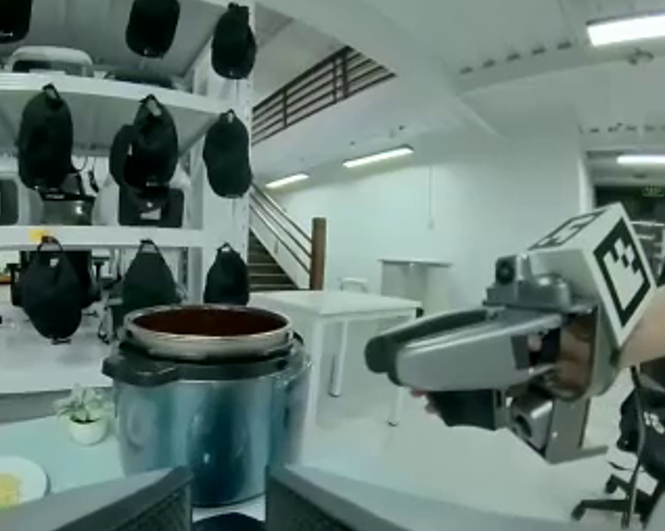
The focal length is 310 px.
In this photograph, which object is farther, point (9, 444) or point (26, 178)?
point (26, 178)

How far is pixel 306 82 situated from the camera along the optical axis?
475.4 cm

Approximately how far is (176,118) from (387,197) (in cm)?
437.0

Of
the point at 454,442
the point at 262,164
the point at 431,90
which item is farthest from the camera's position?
the point at 262,164

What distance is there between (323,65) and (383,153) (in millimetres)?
1559

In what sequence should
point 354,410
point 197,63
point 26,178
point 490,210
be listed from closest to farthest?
1. point 26,178
2. point 197,63
3. point 354,410
4. point 490,210

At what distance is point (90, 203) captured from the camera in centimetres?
144.5

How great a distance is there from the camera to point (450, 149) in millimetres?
4444

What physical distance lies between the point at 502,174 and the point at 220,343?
451.1cm

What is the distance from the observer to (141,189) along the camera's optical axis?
29.19 inches

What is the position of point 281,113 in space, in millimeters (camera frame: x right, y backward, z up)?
(-738, -5067, 2524)

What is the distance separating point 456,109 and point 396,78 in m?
0.72

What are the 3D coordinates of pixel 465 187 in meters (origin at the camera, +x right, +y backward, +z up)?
(1.766, -4.286, 1.041)

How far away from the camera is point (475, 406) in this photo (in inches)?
9.02

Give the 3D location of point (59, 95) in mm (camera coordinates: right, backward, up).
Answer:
(-659, -586, 485)

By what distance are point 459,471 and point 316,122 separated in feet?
15.02

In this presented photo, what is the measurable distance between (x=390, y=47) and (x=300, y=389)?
293.2cm

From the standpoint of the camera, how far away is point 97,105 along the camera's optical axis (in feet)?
2.38

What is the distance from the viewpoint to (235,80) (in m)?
0.97

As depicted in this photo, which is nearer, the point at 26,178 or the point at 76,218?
the point at 26,178

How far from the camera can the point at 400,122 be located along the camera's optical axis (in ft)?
14.46

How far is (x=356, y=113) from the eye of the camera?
4.32m

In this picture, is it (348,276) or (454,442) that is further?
(348,276)
